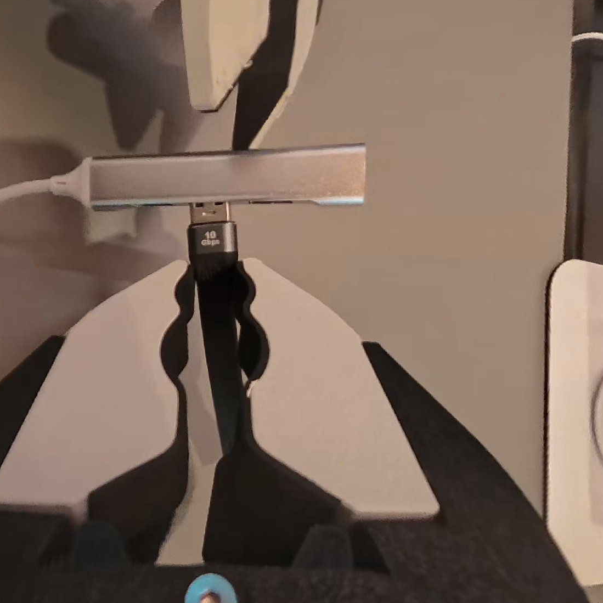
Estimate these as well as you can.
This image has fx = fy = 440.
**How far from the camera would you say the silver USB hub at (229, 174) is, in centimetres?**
12.8

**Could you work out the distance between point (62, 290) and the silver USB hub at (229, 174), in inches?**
4.4

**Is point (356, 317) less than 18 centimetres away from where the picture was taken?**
nope

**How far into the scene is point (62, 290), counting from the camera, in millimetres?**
188

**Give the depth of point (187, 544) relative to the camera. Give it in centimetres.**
21.1

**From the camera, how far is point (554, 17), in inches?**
15.3

